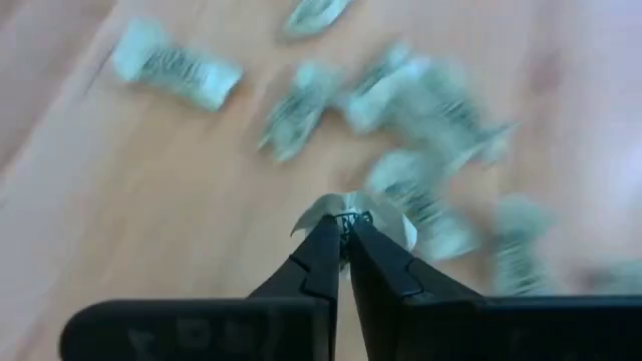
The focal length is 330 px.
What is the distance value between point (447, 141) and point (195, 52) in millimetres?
126

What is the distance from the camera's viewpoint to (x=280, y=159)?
150mm

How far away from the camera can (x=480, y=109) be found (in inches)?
6.43

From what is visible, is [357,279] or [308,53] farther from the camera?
[308,53]

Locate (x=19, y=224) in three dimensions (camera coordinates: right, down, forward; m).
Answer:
(-0.125, 0.019, 0.135)

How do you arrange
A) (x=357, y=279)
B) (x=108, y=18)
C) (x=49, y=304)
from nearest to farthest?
(x=357, y=279)
(x=49, y=304)
(x=108, y=18)

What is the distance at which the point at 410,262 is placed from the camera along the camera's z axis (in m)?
0.073

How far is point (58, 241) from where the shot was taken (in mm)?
134

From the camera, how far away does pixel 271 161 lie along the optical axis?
0.150 meters

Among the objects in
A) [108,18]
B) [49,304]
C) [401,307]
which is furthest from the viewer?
[108,18]

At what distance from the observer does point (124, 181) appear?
0.470 ft

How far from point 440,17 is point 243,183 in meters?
0.141

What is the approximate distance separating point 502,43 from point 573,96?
4.6 centimetres

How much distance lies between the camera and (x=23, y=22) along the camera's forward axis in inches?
6.46

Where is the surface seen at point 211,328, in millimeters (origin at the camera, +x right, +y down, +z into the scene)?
(-11, 16, 34)

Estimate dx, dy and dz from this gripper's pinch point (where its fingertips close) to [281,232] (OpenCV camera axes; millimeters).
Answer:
(-27, 4, 31)

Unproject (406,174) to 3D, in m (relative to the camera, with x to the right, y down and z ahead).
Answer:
(0.039, -0.002, 0.146)

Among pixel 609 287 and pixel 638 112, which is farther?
pixel 638 112

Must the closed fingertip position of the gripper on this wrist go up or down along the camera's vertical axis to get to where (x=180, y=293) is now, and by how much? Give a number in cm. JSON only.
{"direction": "down", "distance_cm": 2.7}

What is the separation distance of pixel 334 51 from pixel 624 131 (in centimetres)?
15.4

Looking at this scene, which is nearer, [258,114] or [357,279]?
[357,279]

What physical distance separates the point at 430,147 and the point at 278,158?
0.069 meters

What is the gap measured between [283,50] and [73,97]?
103 mm

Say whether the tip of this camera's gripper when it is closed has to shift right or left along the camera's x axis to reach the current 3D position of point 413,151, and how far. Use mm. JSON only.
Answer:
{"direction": "right", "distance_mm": 33}

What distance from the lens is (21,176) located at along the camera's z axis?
14.1 cm

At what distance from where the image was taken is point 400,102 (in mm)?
152

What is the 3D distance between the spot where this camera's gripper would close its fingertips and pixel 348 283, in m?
0.037
